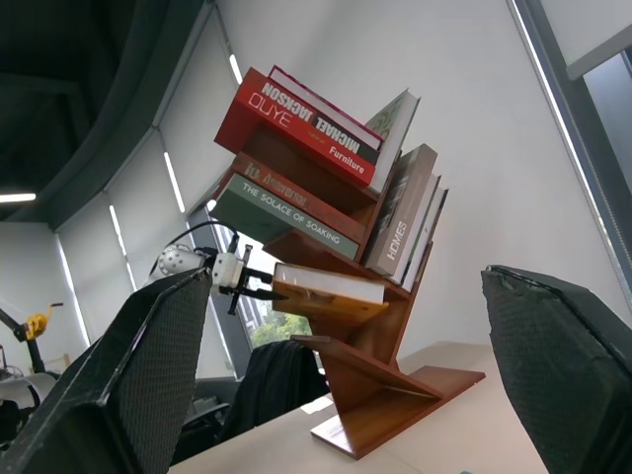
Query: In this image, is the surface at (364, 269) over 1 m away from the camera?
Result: no
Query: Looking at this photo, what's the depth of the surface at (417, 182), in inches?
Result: 25.5 in
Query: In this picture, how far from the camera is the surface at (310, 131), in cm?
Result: 56.6 cm
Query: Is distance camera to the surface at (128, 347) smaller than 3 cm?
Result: no
